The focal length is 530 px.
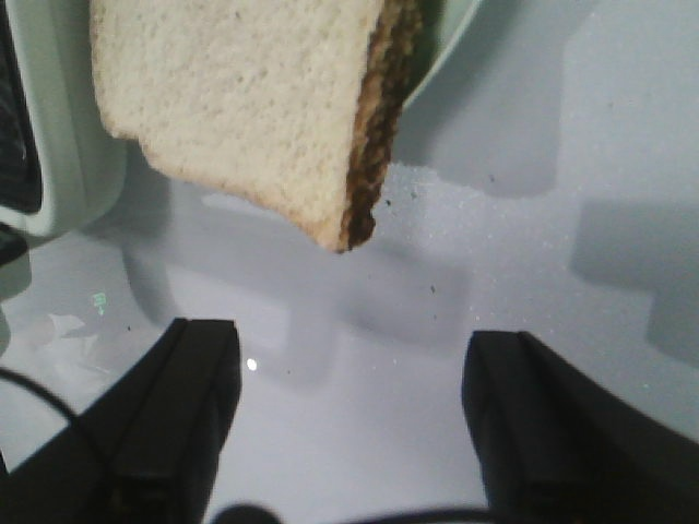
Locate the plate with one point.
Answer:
[453,45]

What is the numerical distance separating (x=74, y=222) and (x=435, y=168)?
16.1cm

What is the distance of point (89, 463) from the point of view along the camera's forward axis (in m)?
0.070

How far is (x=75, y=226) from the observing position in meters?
0.236

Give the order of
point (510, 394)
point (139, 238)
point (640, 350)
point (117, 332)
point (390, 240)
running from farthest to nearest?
point (117, 332) → point (139, 238) → point (390, 240) → point (640, 350) → point (510, 394)

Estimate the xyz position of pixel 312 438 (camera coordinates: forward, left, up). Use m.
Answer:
(0.240, 0.017, -0.090)

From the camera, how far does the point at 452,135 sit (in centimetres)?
15.4

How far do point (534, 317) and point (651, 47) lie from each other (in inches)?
2.92

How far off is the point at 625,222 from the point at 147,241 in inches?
9.48

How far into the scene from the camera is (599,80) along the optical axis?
0.414 ft

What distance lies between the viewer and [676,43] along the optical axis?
0.376 ft

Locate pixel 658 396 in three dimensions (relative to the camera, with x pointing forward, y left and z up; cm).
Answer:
(13.6, -7.7, -4.0)

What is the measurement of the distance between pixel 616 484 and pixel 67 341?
438mm

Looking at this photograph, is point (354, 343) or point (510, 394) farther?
point (354, 343)

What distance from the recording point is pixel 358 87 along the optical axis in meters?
0.126

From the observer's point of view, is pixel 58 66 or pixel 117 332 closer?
pixel 58 66

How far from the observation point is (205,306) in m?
0.272

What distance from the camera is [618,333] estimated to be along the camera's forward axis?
13.8 centimetres
